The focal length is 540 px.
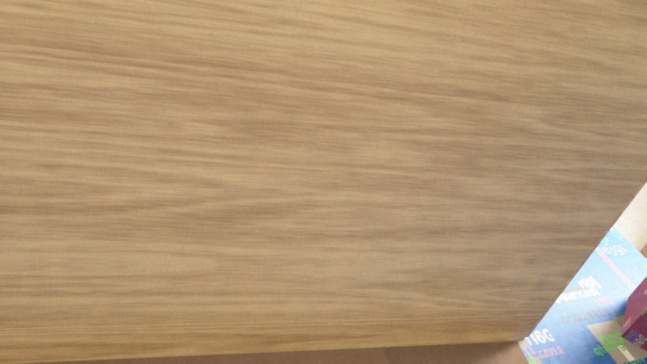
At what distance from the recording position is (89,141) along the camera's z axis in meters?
0.269

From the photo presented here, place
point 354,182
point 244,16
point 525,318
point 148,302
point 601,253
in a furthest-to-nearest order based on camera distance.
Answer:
point 601,253 > point 525,318 > point 148,302 > point 354,182 > point 244,16

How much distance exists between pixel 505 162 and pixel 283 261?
154 millimetres

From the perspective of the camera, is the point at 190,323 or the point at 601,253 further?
the point at 601,253

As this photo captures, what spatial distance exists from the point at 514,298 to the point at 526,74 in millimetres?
215

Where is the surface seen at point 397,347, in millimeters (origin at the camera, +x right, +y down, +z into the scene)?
(61, 138, 450)

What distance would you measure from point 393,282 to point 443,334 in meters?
0.096

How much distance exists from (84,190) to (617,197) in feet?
1.137

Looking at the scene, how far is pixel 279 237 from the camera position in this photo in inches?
13.38

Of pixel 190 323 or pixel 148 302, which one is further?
pixel 190 323

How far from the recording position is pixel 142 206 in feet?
0.990

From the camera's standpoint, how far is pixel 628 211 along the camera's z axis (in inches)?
100.30

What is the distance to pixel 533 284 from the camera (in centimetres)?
43.2

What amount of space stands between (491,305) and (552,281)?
52mm

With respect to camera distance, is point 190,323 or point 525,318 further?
point 525,318

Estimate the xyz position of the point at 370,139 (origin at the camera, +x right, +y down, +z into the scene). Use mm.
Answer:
(26, -24, 304)

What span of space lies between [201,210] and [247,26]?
11.5 centimetres

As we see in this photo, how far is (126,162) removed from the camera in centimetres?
28.1

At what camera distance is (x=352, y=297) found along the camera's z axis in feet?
1.297

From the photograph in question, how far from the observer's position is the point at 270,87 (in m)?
0.270

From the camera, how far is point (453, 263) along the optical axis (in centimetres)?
39.3

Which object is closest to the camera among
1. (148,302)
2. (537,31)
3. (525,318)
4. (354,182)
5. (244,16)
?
(244,16)

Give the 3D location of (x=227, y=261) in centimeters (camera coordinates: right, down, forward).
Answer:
(-6.1, 5.0, 34.4)
